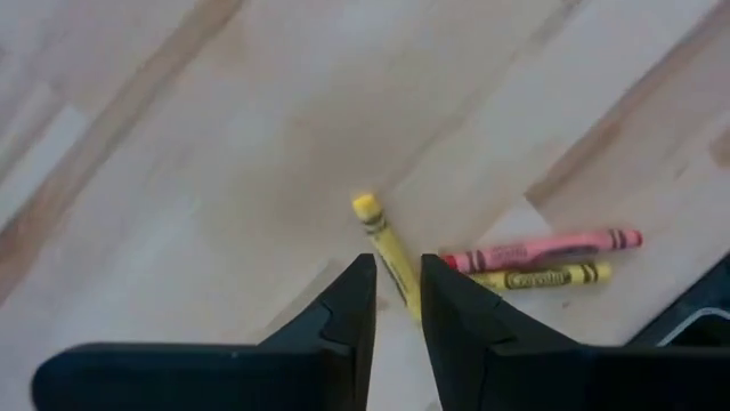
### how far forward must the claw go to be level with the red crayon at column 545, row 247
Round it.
Something like 4 centimeters.

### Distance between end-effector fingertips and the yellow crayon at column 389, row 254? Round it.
4 centimeters away.

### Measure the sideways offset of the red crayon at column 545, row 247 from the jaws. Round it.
6 centimeters right, more or less.

